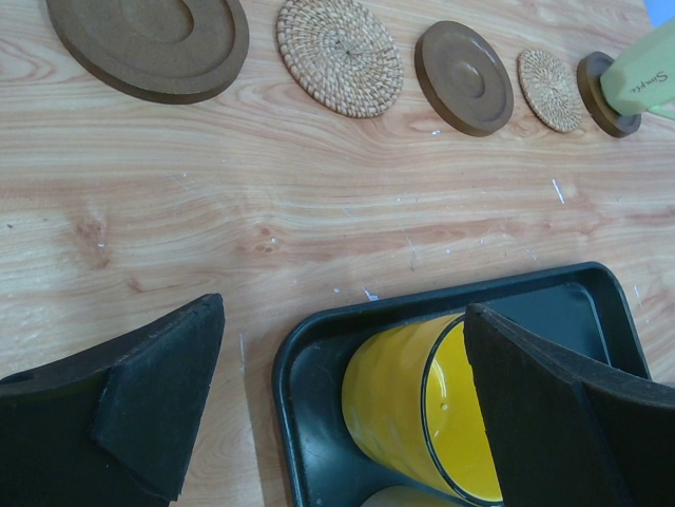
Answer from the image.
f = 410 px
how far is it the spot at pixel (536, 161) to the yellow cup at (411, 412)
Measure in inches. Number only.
12.5

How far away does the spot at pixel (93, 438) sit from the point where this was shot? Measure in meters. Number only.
0.073

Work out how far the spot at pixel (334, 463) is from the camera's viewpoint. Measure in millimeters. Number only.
237

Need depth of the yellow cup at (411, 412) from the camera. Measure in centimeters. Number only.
18.1

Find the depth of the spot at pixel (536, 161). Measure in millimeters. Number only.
402

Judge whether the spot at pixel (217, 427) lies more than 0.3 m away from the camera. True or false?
False

